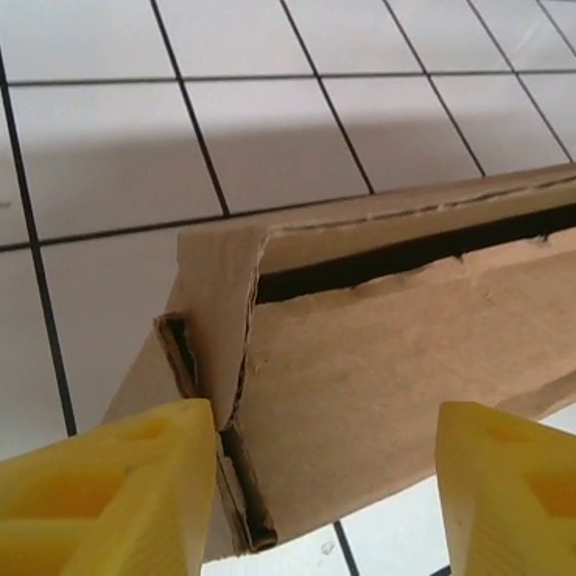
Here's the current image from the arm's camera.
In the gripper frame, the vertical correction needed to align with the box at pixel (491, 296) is 2.7 cm down.
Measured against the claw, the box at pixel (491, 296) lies right.
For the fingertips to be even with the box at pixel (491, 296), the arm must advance 7.4 cm.
